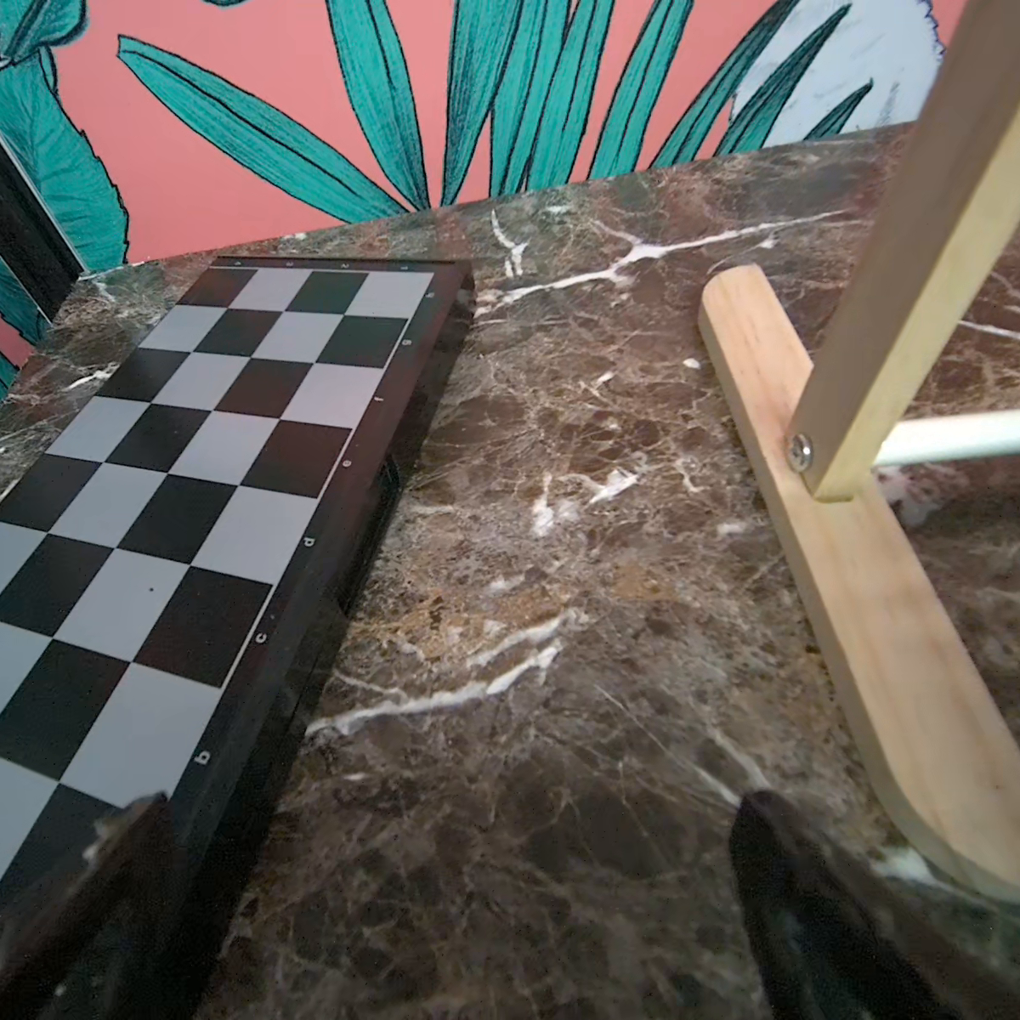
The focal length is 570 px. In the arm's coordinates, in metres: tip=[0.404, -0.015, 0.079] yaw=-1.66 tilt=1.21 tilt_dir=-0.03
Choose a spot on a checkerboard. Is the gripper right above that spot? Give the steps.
Checkerboard: at (138, 528)
Going straight down, the gripper lands at: (483, 892)
Error right in the image ≈ -0.113 m
Error up in the image ≈ 0.098 m
Image right, in the arm's axes = (cos(yaw), sin(yaw)) = (cos(-1.66), sin(-1.66)) = (-0.089, -0.996)
Image up, in the arm's axes = (-sin(yaw), cos(yaw)) = (0.996, -0.089)
Move = error right * image right + error up * image up = -0.113 * (-0.089, -0.996) + 0.098 * (0.996, -0.089) = (0.108, 0.104) m
Goal = tip + move = (0.404, -0.015) + (0.108, 0.104) = (0.512, 0.089) m
Length of the move = sqrt(0.108^2 + 0.104^2) = 0.150 m
Lined up (within 0.02 m)? 0.150 >= 0.02, so no
